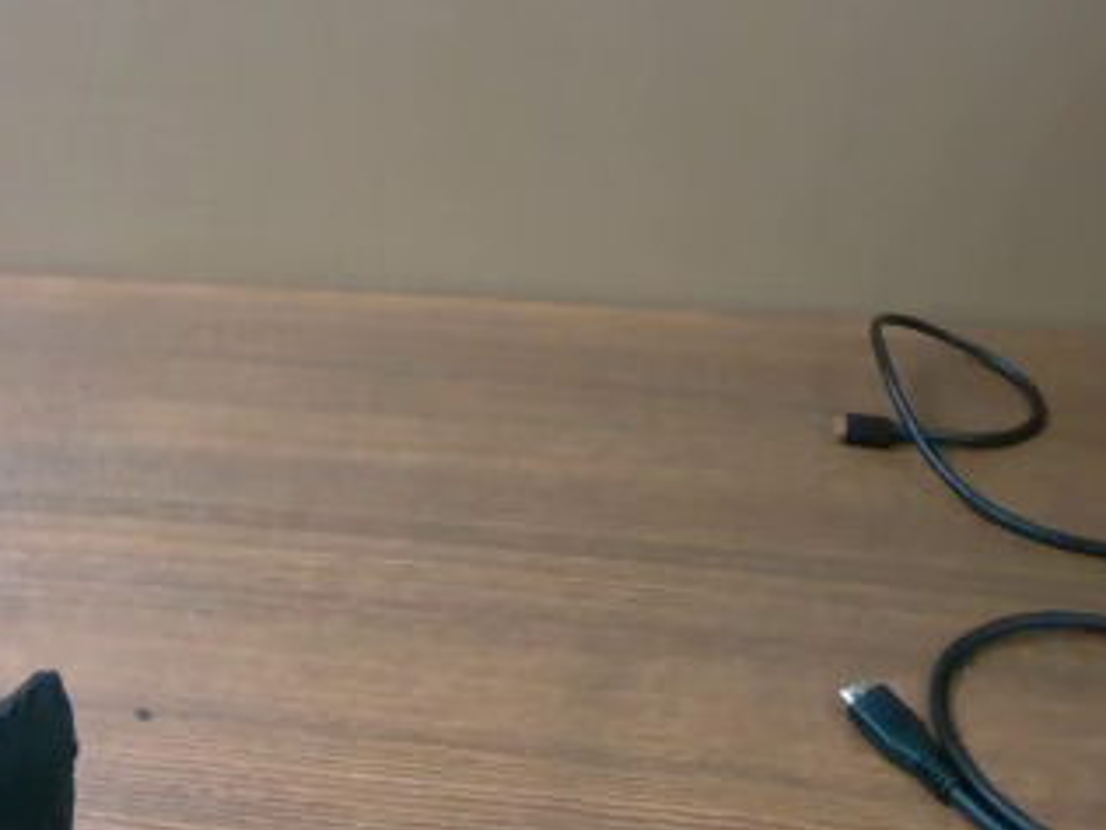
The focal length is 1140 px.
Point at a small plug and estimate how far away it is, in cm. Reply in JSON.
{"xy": [883, 716], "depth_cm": 34.4}
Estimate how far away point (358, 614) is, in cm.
39.6
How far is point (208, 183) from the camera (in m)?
0.636
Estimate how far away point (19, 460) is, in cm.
48.4
